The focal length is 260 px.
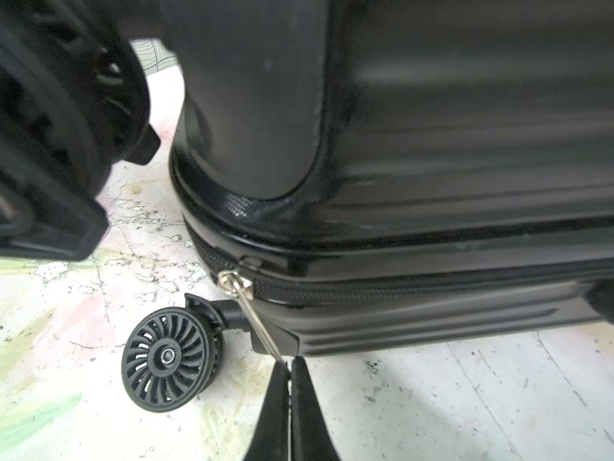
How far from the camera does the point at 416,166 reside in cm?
6.6

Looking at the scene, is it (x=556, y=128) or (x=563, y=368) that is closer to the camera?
(x=556, y=128)

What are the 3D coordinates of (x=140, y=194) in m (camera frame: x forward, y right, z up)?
(0.287, -0.197, 0.039)

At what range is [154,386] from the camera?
0.473ft

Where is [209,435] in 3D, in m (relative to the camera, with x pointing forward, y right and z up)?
(0.157, -0.061, -0.118)

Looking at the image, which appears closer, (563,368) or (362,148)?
(362,148)

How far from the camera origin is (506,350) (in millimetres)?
204

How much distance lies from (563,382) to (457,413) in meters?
0.08

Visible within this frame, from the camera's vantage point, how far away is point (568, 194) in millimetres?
80

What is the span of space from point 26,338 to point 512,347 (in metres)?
0.37

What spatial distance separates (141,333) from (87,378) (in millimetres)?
63

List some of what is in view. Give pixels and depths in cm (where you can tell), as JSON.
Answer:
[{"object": "caster wheel", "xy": [171, 359], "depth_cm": 15.0}, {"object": "silver slider", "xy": [234, 279]}, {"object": "zipper track", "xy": [398, 289], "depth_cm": 10.5}]

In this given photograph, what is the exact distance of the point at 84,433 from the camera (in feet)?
0.50

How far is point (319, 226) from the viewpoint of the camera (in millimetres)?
79

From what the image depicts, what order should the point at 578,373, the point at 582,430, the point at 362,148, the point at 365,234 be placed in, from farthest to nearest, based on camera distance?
the point at 578,373, the point at 582,430, the point at 365,234, the point at 362,148

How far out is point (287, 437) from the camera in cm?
6.4

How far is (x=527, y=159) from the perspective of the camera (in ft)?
0.23

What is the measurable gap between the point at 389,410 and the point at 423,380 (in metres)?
0.03
